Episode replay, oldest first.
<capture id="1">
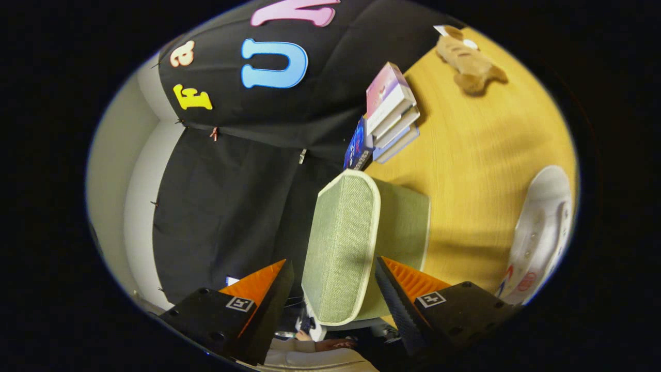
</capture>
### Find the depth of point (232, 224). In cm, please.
~90.0 centimetres

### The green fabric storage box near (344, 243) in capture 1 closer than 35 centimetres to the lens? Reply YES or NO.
YES

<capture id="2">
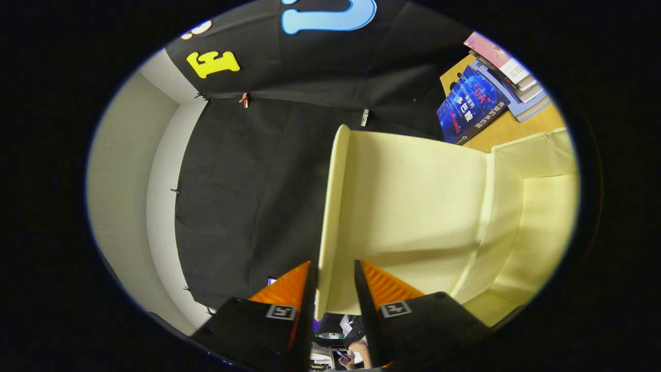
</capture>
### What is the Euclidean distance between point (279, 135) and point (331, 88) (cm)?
~39.1 centimetres

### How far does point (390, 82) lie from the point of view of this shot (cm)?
~59.0 centimetres

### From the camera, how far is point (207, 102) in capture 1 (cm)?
~68.2 centimetres

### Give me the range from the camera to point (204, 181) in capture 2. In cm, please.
~75.2 centimetres

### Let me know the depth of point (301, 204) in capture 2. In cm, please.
~76.6 centimetres

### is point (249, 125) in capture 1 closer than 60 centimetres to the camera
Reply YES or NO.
NO

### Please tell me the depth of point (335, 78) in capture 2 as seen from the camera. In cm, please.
~63.8 centimetres

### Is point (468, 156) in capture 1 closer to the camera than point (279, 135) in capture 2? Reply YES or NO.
YES

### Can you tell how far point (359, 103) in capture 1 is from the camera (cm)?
~69.4 centimetres

